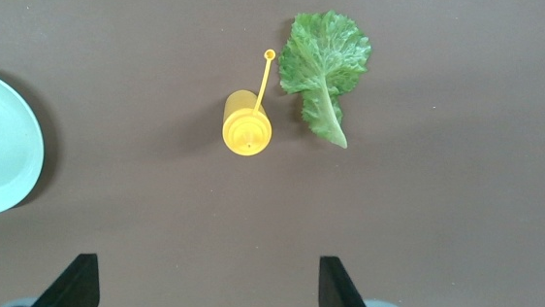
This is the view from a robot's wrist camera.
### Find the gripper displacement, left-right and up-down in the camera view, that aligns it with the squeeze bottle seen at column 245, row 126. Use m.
0.021 to the right, then 0.039 up

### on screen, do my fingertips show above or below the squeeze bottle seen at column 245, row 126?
below

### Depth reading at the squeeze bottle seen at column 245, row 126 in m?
0.351

